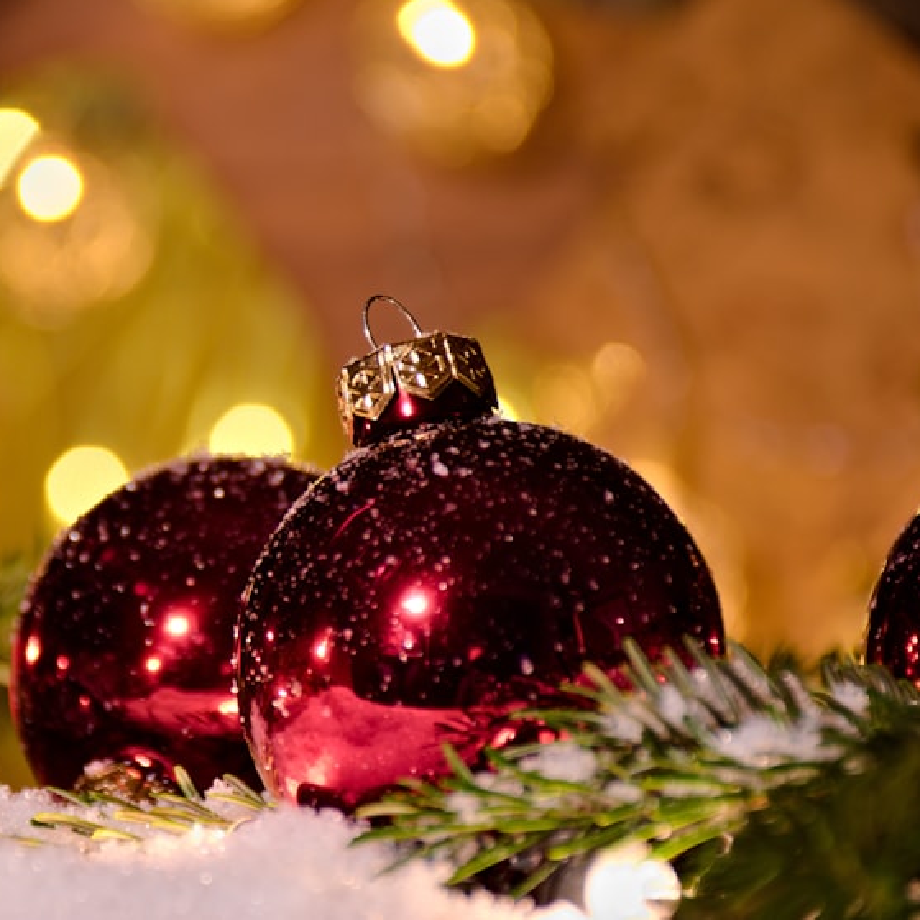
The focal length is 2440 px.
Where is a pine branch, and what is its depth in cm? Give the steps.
Location: (630, 772)
Endpoints: (363, 837), (881, 694)
Span in pixels = √((881 - 363)² + (837 - 694)²) = 537 px
Physical span ≈ 6.1 cm
Depth = focal length × physical span / span in pixels = 2440 × 6.1 / 537 = 27.7 cm
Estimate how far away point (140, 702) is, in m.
0.33
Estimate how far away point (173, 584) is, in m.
0.34
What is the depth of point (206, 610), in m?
0.33
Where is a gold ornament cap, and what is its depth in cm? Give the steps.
Location: (413, 381)
Endpoints: (337, 395), (490, 370)
Span in pixels = √((490 - 337)² + (395 - 370)²) = 155 px
Physical span ≈ 2.0 cm
Depth = focal length × physical span / span in pixels = 2440 × 2.0 / 155 = 31.5 cm
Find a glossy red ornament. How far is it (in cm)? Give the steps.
Location: (449, 584)
Endpoints: (247, 736), (616, 460)
Span in pixels = √((616 - 247)² + (736 - 460)²) = 461 px
Physical span ≈ 5.6 cm
Depth = focal length × physical span / span in pixels = 2440 × 5.6 / 461 = 29.6 cm
